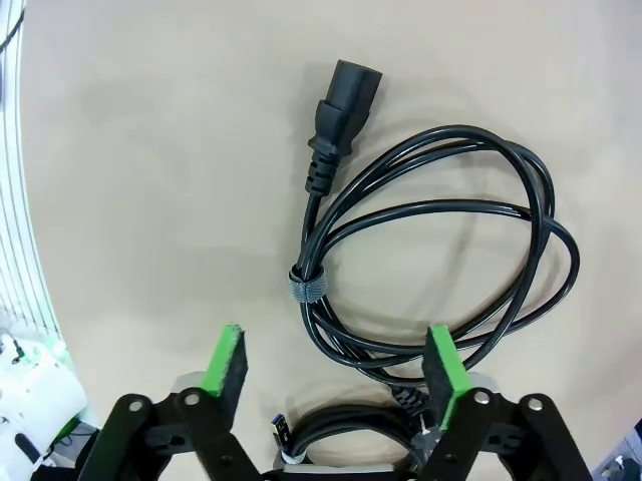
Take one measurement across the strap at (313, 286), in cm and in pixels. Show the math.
Physical span ≈ 1.9 cm
Endpoints: (291, 288), (327, 285)
Span in the image = sqrt((327 - 291)^2 + (288 - 285)^2) = 36 px
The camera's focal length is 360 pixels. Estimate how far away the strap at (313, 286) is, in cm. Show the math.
Distance = focal length * physical span / span in the image = 360 * 1.9 / 36 = 19.0 cm
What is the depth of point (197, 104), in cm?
16.9
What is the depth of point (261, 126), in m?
0.17
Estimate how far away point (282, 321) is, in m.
0.22
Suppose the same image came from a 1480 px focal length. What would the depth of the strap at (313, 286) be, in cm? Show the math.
Distance = focal length * physical span / span in the image = 1480 * 1.9 / 36 = 78.1 cm
